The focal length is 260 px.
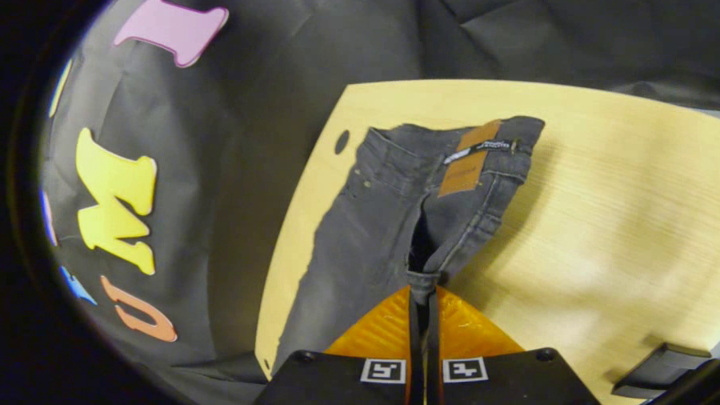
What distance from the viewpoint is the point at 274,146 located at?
55.3cm

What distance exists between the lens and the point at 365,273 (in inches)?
11.81

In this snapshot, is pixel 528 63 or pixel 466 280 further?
pixel 528 63

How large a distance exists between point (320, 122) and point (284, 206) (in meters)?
0.250

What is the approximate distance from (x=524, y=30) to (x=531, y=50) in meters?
0.078

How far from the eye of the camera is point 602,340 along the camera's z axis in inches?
3.42

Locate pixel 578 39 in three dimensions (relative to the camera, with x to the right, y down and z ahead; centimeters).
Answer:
(57.9, -52.6, 37.8)

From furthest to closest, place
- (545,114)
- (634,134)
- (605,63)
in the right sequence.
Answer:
(605,63)
(545,114)
(634,134)

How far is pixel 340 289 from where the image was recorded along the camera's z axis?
0.332 m

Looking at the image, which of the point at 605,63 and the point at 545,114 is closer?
the point at 545,114

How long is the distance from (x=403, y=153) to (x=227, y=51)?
17.52 inches

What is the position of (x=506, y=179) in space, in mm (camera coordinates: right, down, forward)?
(79, -13, 123)

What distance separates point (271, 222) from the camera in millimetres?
637

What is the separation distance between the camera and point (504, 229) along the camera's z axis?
0.577ft

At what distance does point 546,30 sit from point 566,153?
676 mm

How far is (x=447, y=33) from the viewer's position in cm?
54.2

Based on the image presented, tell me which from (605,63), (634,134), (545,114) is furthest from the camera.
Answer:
(605,63)

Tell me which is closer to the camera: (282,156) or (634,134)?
(634,134)

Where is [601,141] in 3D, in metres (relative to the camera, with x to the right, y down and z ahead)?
(0.168, -0.047, 0.117)

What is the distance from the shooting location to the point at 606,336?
85mm

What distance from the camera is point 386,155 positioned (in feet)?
1.042

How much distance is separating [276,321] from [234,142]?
1.698 ft

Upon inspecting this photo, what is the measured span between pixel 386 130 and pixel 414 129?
66 mm
